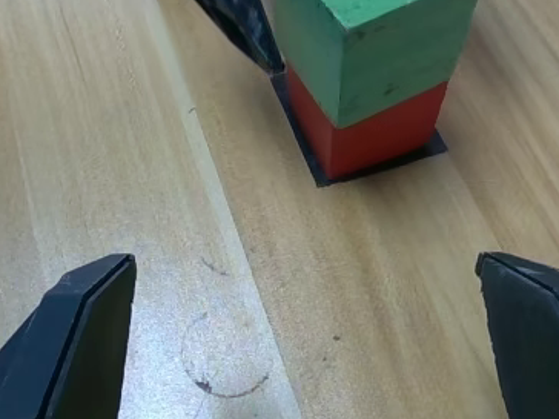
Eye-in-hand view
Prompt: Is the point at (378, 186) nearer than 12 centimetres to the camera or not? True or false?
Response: false

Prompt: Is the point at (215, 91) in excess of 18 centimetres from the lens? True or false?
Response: true

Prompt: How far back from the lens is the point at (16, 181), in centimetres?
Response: about 21.6 centimetres

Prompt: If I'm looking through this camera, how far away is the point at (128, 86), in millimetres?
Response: about 235 millimetres

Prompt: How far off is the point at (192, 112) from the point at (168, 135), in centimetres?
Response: about 1.3 centimetres

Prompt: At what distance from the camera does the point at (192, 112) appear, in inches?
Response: about 9.0 inches

